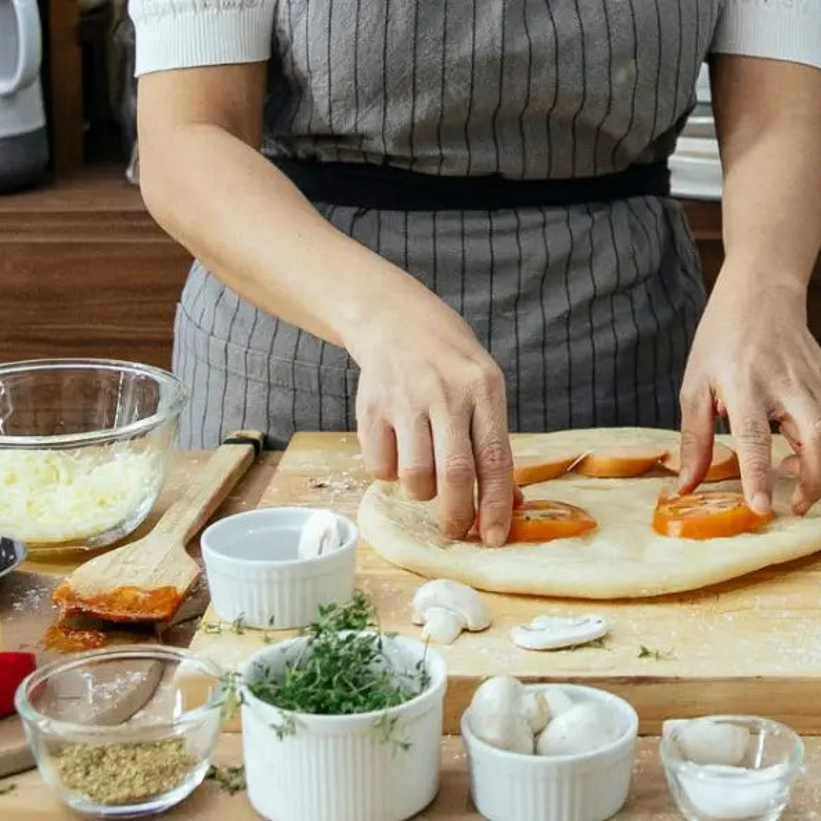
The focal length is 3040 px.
the small glass bowl near (62, 427) to the wooden spoon near (158, 551) dist = 0.21 metres.
